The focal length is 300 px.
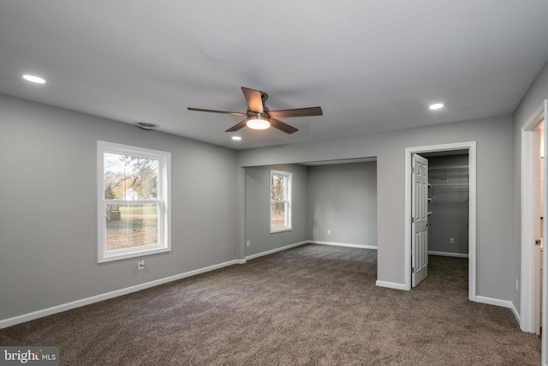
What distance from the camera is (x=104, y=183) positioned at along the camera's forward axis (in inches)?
161

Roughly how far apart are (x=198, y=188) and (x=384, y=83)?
3.69 m

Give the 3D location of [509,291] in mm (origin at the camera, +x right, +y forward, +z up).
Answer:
(2875, 3699, -1330)

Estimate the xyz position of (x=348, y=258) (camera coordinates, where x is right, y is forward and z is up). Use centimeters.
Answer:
(161, 659, -164)

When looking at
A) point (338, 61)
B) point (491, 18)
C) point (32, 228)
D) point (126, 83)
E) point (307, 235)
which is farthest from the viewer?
point (307, 235)

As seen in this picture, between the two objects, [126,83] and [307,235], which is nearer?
[126,83]

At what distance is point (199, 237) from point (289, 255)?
2454 millimetres

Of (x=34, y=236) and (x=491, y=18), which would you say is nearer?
(x=491, y=18)

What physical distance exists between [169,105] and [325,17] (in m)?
2.21

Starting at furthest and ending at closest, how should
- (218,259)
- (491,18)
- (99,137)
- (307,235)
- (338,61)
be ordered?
1. (307,235)
2. (218,259)
3. (99,137)
4. (338,61)
5. (491,18)

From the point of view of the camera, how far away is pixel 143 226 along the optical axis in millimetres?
4641

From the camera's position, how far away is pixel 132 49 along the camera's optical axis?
213cm

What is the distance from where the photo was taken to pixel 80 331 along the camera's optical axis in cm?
304

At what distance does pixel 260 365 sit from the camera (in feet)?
8.00

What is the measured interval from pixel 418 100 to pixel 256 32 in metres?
2.08

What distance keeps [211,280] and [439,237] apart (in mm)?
5222

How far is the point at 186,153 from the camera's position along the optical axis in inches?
204

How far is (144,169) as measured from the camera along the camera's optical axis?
15.3 ft

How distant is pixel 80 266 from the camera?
374 cm

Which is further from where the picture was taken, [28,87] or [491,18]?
[28,87]

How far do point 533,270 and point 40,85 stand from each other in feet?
16.7

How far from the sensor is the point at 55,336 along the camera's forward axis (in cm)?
293

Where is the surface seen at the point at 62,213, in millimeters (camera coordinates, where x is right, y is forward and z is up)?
(-2507, 3592, -356)
